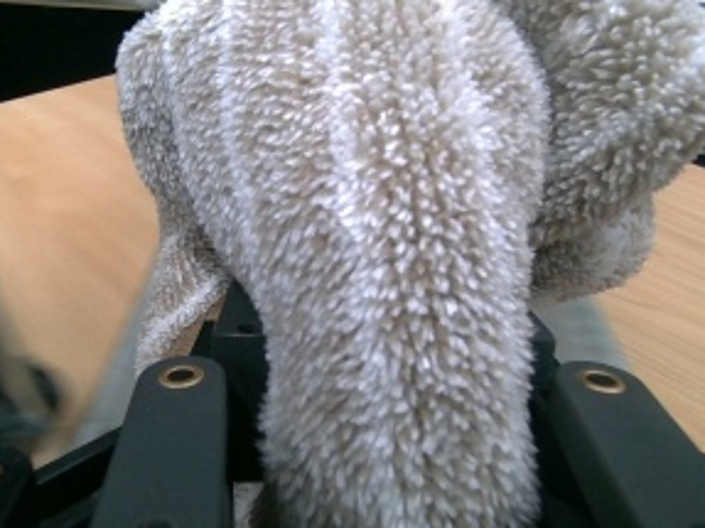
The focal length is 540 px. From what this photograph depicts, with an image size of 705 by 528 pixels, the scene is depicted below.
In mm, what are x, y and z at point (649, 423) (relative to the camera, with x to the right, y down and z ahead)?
(35, 19, 66)

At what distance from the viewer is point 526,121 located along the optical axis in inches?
2.95

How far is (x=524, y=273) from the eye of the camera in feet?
0.237

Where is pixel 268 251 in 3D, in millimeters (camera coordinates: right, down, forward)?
(-11, -2, 71)

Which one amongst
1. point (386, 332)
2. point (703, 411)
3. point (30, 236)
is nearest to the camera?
point (386, 332)

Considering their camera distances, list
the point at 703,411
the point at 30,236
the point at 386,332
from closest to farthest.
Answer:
1. the point at 386,332
2. the point at 703,411
3. the point at 30,236

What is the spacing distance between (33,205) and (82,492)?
354mm

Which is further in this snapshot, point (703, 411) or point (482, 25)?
point (703, 411)

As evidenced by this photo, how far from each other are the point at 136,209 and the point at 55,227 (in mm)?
53

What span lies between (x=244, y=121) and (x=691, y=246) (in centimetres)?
42.2

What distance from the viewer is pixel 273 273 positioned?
0.070m

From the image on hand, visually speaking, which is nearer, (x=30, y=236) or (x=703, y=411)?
(x=703, y=411)

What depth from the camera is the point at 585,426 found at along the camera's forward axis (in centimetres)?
6.5

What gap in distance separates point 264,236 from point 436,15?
38 mm

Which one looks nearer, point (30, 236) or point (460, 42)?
point (460, 42)

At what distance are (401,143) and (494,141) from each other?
0.013 m

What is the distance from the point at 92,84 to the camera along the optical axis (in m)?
0.517

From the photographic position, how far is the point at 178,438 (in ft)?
0.195

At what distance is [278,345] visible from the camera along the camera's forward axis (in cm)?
7.1

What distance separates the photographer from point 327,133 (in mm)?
70

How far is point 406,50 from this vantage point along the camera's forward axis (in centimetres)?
7.2

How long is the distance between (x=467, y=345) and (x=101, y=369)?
243mm

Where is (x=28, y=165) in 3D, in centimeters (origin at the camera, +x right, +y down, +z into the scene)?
(-25.0, -7.6, 39.4)
